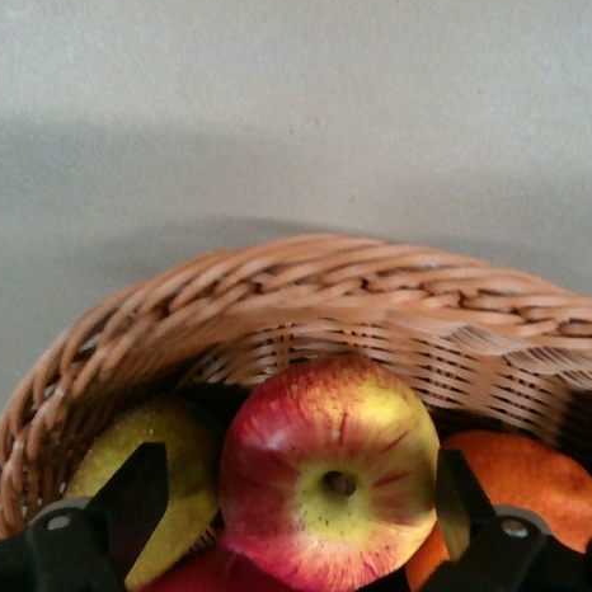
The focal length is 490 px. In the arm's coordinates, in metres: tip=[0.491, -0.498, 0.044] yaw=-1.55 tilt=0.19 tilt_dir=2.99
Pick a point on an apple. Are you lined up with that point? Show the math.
Apple: at (328, 473)
Where the gripper would land: (300, 478)
Error right in the picture ≈ 0.010 m
Error up in the picture ≈ 0.012 m
Picture right, in the arm's axes = (cos(yaw), sin(yaw)) = (cos(-1.55), sin(-1.55)) = (0.021, -1.000)
Picture up, in the arm's axes = (-sin(yaw), cos(yaw)) = (1.000, 0.021)
Move = error right · picture right + error up · picture up = 0.010 · (0.021, -1.000) + 0.012 · (1.000, 0.021) = (0.012, -0.010) m
Goal = tip + move = (0.491, -0.498) + (0.012, -0.010) = (0.503, -0.508) m
Distance to move = √(0.012² + (-0.010)²) = 0.016 m
Lined up (within 0.02 m)? 0.016 < 0.02, so yes
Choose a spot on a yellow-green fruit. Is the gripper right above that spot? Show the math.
Yellow-green fruit: at (189, 475)
Where the gripper would land: (300, 478)
Error right in the picture ≈ -0.035 m
Error up in the picture ≈ 0.006 m
Picture right, in the arm's axes = (cos(yaw), sin(yaw)) = (cos(-1.55), sin(-1.55)) = (0.021, -1.000)
Picture up, in the arm's axes = (-sin(yaw), cos(yaw)) = (1.000, 0.021)
Move = error right · picture right + error up · picture up = -0.035 · (0.021, -1.000) + 0.006 · (1.000, 0.021) = (0.005, 0.035) m
Goal = tip + move = (0.491, -0.498) + (0.005, 0.035) = (0.496, -0.463) m
Distance to move = √(0.005² + 0.035²) = 0.035 m
Lined up (within 0.02 m)? 0.035 ≥ 0.02, so no
